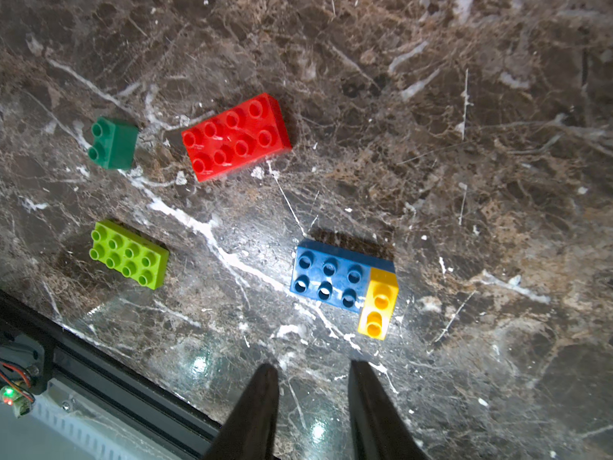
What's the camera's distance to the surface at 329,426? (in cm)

Looks like 21.7 centimeters.

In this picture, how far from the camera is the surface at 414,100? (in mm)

Depth: 150 millimeters.

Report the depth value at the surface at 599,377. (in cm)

Roughly 15.7 centimeters.

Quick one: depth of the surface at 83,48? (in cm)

It's 19.6 centimeters away.

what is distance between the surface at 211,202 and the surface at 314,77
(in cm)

Straight line: 11.0 centimeters.

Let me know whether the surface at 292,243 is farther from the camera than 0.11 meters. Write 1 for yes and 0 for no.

1

